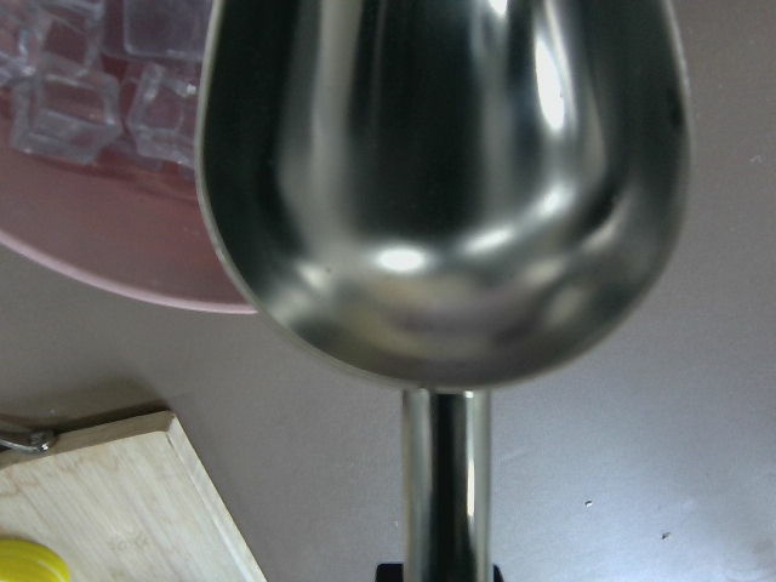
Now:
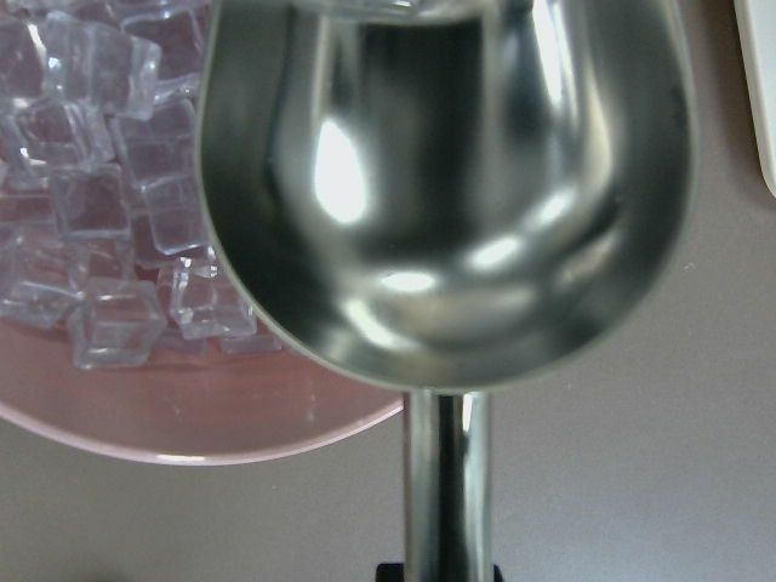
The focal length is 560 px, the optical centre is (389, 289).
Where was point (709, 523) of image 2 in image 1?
[692, 406]
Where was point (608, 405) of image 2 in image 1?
hidden
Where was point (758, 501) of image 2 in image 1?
[743, 394]
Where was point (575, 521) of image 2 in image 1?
[567, 388]
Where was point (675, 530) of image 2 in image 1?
[658, 408]
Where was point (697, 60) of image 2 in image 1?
out of view
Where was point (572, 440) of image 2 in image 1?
hidden
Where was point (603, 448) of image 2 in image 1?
hidden
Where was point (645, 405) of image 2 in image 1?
[664, 293]
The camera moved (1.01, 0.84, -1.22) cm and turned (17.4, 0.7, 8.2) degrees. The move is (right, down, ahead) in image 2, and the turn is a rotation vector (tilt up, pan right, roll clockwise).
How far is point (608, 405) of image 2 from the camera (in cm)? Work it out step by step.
In image 1: hidden, so can't triangulate
Estimated depth ≈ 29.0 cm
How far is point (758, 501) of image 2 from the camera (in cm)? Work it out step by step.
In image 1: (743, 394)
Lens distortion: small
With the camera's turn undone = (743, 394) rotated by (-17.4, -0.7, -8.2) degrees = (792, 525)
Parallax in x = 792 - 758 = 34 px
Pixels from centre = 792 - 389 = 403 px
Depth = (focal length × move right - pixels from centre × move ahead) / parallax = (560 × 1.01 - 403 × (-1.22)) / 34 = (565.6 - (-491.66)) / 34 = 1057.26 / 34 = 31.1 cm
